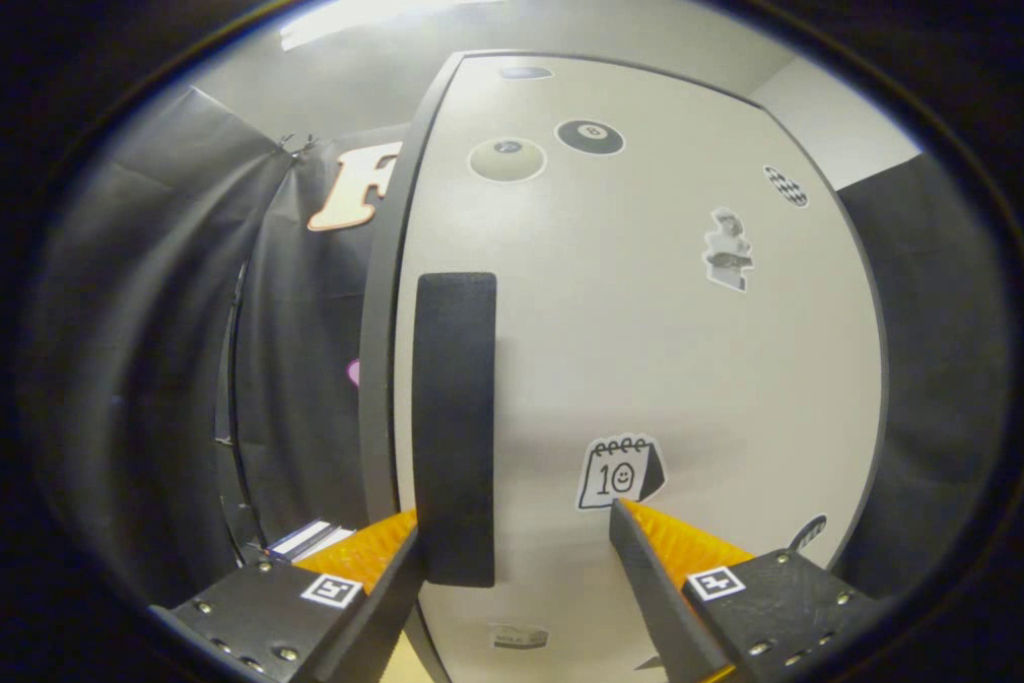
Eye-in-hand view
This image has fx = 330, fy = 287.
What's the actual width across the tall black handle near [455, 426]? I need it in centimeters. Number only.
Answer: 2.9
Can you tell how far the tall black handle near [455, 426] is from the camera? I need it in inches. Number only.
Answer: 4.5
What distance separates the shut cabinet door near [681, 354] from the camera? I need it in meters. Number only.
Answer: 0.156
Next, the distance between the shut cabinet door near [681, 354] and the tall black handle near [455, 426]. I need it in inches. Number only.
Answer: 4.6
